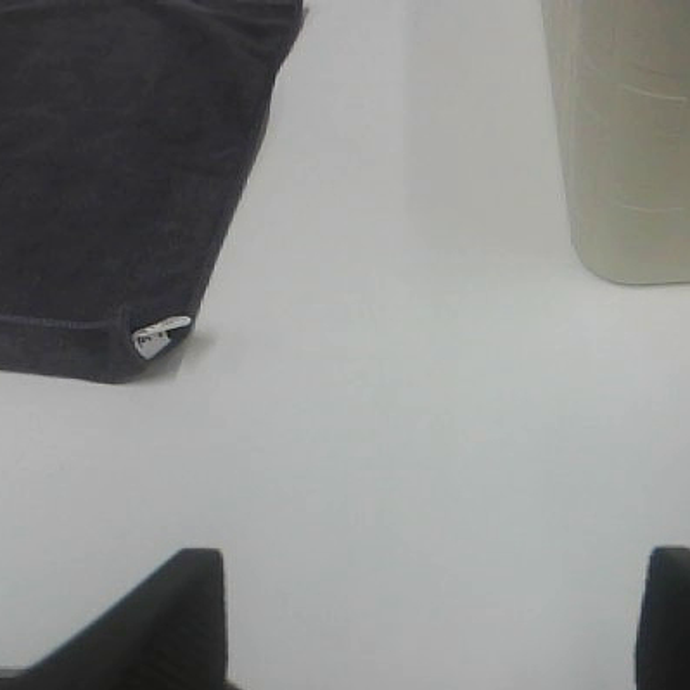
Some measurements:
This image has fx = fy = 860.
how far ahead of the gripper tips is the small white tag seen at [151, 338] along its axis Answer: 12.9 inches.
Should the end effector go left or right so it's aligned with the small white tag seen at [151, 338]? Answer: Left.
